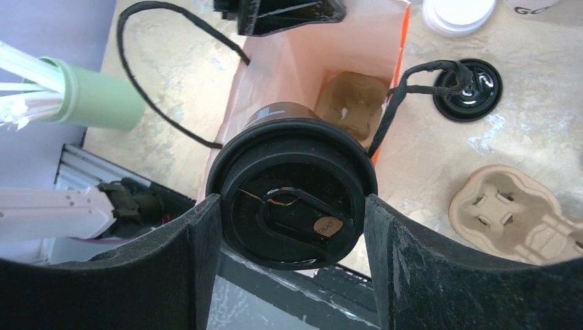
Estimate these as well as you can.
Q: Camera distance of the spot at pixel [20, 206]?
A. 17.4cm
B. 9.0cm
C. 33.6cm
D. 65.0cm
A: C. 33.6cm
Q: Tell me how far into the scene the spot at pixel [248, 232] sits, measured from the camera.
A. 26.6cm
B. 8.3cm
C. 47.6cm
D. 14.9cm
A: D. 14.9cm
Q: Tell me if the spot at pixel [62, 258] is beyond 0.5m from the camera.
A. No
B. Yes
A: B. Yes
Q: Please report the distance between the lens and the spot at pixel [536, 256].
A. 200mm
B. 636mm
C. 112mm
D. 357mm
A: D. 357mm
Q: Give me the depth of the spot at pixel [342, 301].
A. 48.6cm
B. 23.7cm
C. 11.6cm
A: A. 48.6cm
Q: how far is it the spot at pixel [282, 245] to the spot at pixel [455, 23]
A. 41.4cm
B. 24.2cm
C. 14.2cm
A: A. 41.4cm
